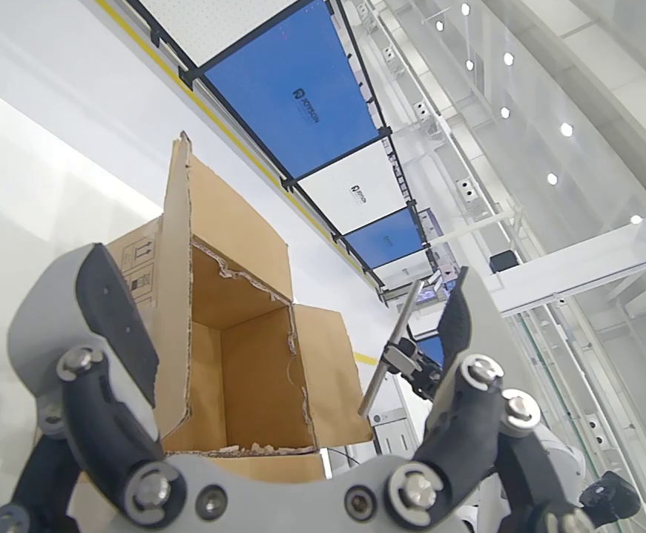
Judging from the image, how far is the box at (250, 337) from pixel (232, 222)? Answer: Approx. 21.8 cm.
When you look at this picture and think about how far things are from the camera, which would you say is nearer, pixel (262, 170) or pixel (412, 38)? Answer: Pixel (262, 170).
How far does the camera sit from the box at (250, 337)? Answer: Approx. 60.8 cm.
how far pixel (108, 220) from pixel (291, 149) Answer: Approx. 279.3 cm.
Please identify which of pixel (62, 63) and pixel (232, 222) is nearest the camera. Answer: Pixel (232, 222).
How far off is pixel (108, 220) from whoever took this picture? Answer: Approx. 49.3 cm.
Give the depth of pixel (291, 149) relative to the camera. Answer: Approx. 310.9 cm.
